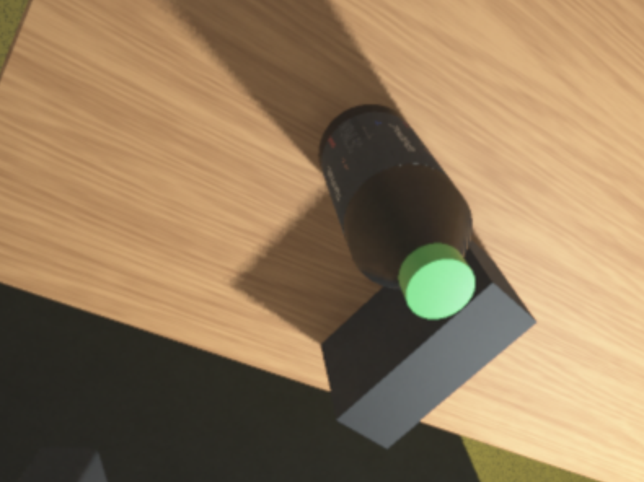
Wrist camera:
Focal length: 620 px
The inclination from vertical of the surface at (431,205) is 31 degrees.
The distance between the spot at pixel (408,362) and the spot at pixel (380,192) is 14.0 centimetres.
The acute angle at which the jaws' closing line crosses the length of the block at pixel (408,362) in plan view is 42 degrees.
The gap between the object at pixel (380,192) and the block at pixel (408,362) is 5.1 centimetres.
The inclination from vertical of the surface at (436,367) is 90 degrees.
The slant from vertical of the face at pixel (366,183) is 0 degrees.
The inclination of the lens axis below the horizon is 59 degrees.
